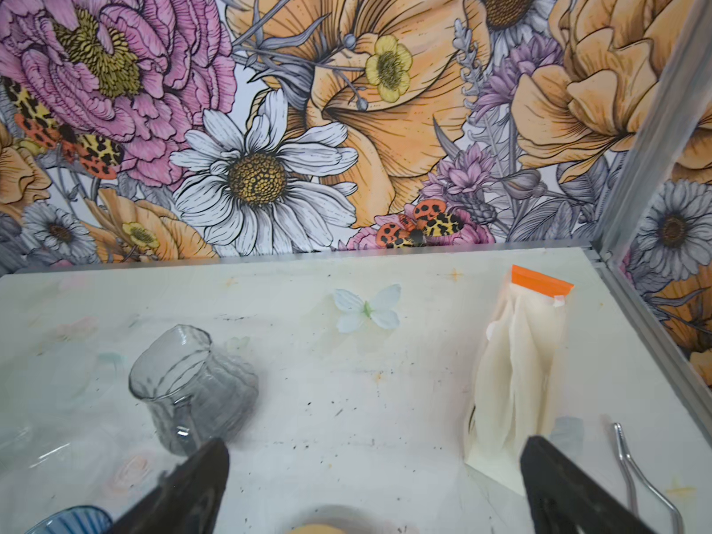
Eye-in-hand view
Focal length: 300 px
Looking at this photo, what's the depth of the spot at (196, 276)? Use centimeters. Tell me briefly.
The range from the camera to the spot at (196, 276) is 56.1 cm.

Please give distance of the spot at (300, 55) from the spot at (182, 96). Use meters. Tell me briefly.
The real-world distance between the spot at (300, 55) and the spot at (182, 96) is approximately 0.181 m.

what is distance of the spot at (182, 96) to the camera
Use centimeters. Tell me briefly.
The distance between the lens and the spot at (182, 96) is 44.6 cm.

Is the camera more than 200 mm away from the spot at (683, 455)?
yes

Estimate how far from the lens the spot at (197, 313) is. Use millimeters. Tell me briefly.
In camera coordinates, the spot at (197, 313) has a depth of 490 mm.

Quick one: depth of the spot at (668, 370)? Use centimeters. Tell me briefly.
The camera is separated from the spot at (668, 370) by 30.2 cm.

